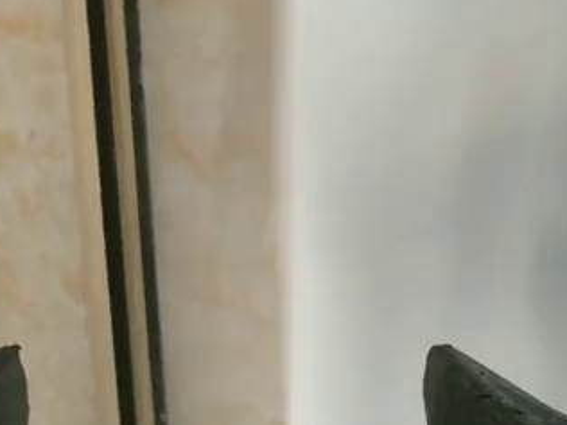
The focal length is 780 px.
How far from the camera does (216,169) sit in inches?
10.58

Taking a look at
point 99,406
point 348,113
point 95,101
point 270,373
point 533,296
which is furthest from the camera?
point 99,406

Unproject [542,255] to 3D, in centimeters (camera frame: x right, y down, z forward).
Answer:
(6.6, 1.1, 20.2)

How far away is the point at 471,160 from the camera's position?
0.694 feet

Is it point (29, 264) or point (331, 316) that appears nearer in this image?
point (331, 316)

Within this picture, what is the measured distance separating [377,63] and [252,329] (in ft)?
0.329

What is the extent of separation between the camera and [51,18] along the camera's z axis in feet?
1.038

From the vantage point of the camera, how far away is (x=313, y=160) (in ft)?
0.797

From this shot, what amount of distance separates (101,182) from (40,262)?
2.76 inches

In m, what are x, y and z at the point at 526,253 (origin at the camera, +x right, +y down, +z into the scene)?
(0.063, 0.011, 0.205)

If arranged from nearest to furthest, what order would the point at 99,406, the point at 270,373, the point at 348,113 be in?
the point at 348,113 < the point at 270,373 < the point at 99,406

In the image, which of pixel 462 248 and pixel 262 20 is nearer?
pixel 462 248

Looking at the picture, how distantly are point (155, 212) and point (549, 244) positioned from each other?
0.485ft

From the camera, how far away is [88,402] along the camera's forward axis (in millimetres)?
333

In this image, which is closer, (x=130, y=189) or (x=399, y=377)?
(x=399, y=377)

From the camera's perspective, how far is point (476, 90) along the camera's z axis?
208 mm

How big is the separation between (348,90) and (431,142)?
0.101ft

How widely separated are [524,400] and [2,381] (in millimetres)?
83

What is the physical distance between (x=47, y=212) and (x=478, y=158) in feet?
0.654

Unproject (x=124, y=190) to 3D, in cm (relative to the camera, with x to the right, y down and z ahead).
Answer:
(-6.0, -0.8, 29.2)

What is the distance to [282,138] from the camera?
0.818 feet

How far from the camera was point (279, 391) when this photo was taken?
26.4 centimetres

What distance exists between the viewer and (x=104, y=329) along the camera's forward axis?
316 millimetres
